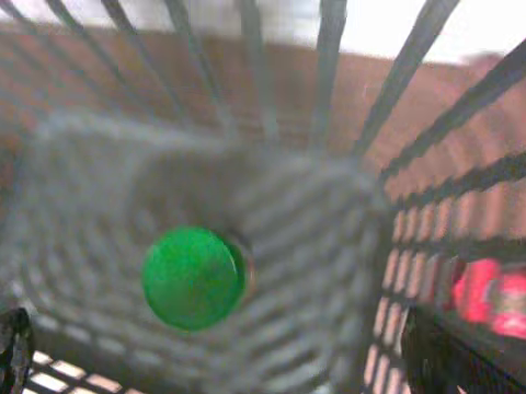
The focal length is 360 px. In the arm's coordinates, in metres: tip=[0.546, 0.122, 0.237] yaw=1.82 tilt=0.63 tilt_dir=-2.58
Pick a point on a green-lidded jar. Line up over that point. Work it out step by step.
Green-lidded jar: at (197, 267)
Spot straight below the gripper: (276, 278)
Offset right in the picture: about -0.043 m
Offset up in the picture: about 0.011 m
Picture right, in the arm's axes = (cos(yaw), sin(yaw)) = (cos(1.82), sin(1.82)) = (-0.247, 0.969)
Picture up, in the arm's axes = (-sin(yaw), cos(yaw)) = (-0.969, -0.247)
Move = offset right * picture right + offset up * picture up = -0.043 * (-0.247, 0.969) + 0.011 * (-0.969, -0.247) = (0.000, -0.044) m
New position = tip + move = (0.546, 0.122) + (0.000, -0.044) = (0.546, 0.078) m
Distance to move = sqrt(0.000^2 + (-0.044)^2) = 0.044 m
Lined up before moving (within 0.02 m)? 0.044 >= 0.02, so no
